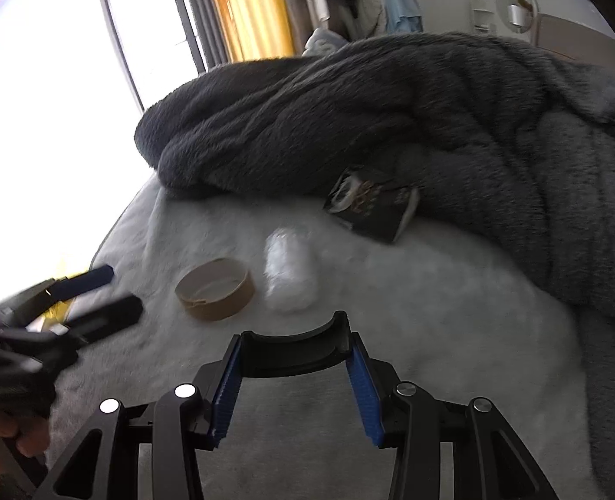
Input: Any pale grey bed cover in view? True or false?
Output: true
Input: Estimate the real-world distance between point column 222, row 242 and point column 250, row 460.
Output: I'd say 0.189 m.
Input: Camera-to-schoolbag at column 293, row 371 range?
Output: I'd need a view that shows the schoolbag, and this one doesn't.
